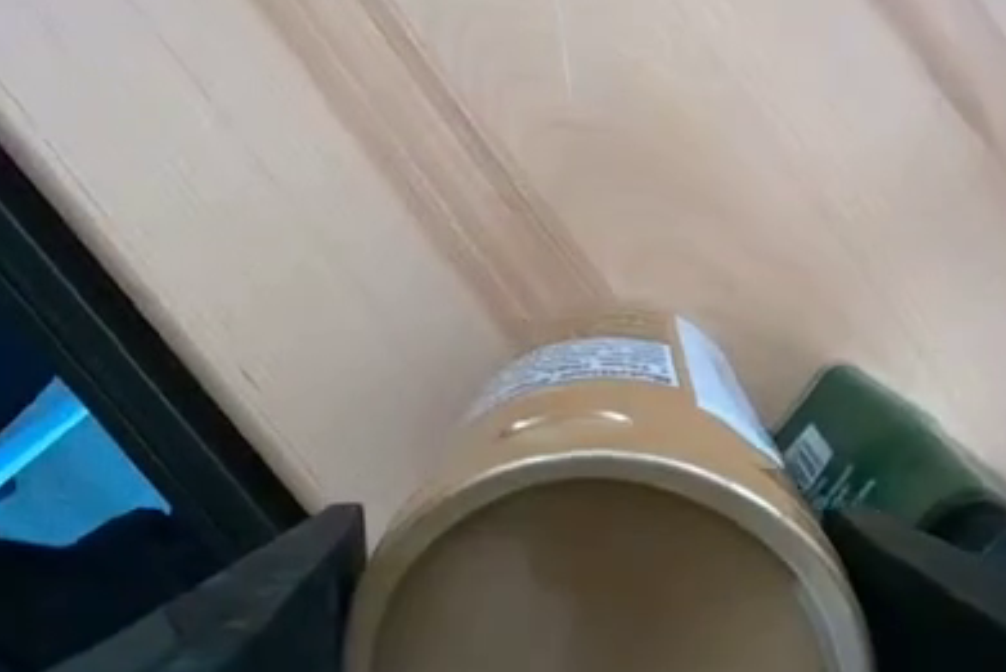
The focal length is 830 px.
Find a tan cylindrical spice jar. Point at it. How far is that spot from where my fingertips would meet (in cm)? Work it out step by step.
Where the fingertips would meet: pixel (610, 544), depth ≈ 10.9 cm
Tan cylindrical spice jar: pixel (613, 668), depth ≈ 8.8 cm
Ahead = object depth - fingertip depth = 8.8 - 10.9 = -2.1 cm
Right of the fingertips ≈ -0.2 cm
Down from the fingertips ≈ 1.0 cm
Straight-line distance = √(ahead² + right² + down²) = √((-2.1)² + (-0.2)² + 1.0²) = 2.3 cm
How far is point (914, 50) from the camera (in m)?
0.17
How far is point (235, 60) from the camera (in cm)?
18.9
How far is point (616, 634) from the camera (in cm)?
8.7
